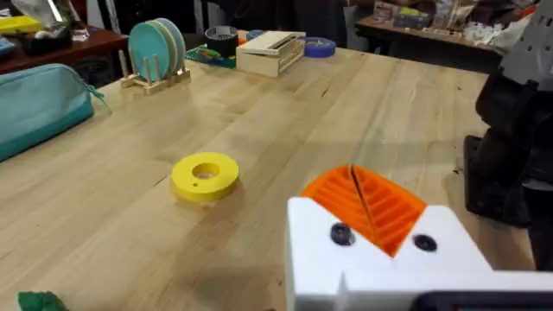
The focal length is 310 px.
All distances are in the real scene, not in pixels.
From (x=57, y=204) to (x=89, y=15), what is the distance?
3011 millimetres

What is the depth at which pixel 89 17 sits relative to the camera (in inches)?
108.16

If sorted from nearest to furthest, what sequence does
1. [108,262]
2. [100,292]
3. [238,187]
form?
[100,292] → [108,262] → [238,187]

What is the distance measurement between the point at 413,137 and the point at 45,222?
21.73 inches

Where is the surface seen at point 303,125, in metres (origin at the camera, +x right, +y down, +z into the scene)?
(0.053, -0.060, 0.568)

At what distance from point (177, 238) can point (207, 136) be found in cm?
21.4

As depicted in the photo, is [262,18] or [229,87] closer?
[229,87]

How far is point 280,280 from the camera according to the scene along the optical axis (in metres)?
0.315

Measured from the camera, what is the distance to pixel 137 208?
0.386 metres

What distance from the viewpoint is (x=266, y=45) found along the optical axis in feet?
2.443

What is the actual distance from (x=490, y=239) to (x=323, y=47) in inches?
25.24

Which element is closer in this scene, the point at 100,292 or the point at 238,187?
the point at 100,292

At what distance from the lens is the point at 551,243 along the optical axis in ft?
1.179

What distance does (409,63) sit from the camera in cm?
86.8

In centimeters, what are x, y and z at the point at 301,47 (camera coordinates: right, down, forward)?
(7.3, -30.0, 84.7)

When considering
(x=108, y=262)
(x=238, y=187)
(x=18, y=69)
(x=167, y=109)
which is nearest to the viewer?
(x=108, y=262)

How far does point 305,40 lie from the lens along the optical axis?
35.65 inches

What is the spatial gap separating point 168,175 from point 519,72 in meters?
0.445

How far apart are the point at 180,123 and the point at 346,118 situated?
30.6 centimetres

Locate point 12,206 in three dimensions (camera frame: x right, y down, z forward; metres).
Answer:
(-0.316, 0.058, 0.379)

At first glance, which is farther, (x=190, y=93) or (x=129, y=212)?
(x=190, y=93)

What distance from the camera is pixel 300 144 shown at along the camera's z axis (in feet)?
1.697

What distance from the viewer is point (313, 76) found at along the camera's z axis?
759 millimetres
